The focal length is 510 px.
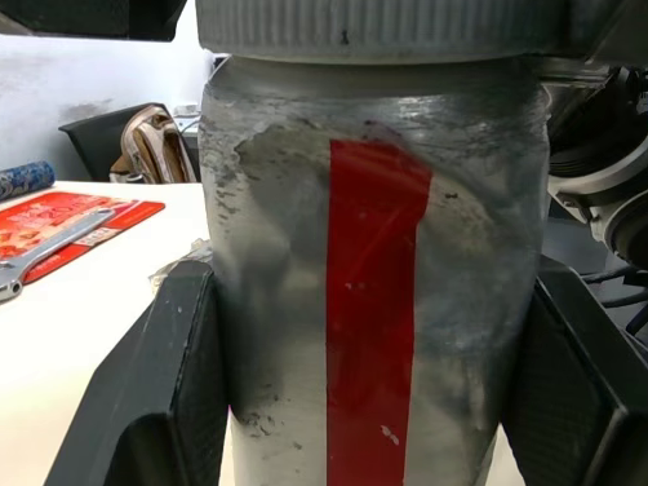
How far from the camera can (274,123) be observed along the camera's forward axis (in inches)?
2.39

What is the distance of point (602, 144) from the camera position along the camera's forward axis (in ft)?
0.791

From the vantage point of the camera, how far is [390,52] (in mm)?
55

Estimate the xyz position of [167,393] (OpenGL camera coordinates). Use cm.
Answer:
(-1.9, -1.8, -6.0)

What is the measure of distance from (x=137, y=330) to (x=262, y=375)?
0.76 inches

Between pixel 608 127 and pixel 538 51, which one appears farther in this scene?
pixel 608 127

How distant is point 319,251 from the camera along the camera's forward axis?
0.064 m

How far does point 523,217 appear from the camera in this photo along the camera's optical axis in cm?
6.5

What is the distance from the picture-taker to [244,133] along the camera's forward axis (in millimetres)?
62

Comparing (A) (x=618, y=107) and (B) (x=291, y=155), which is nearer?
(B) (x=291, y=155)

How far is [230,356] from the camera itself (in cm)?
8.0

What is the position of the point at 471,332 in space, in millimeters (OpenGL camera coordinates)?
(19, -12, -68)

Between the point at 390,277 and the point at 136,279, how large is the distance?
0.466 m

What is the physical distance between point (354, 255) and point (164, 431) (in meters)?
0.031

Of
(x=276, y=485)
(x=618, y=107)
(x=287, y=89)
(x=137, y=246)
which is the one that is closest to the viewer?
(x=287, y=89)

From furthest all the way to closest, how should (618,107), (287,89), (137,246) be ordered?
1. (137,246)
2. (618,107)
3. (287,89)

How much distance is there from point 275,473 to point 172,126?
0.988 meters

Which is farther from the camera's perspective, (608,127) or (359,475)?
(608,127)

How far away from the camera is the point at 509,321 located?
0.071 m

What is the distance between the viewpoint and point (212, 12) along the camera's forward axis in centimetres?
6.1

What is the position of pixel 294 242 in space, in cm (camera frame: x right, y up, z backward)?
(-0.4, 0.0, -6.5)

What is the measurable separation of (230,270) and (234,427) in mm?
33
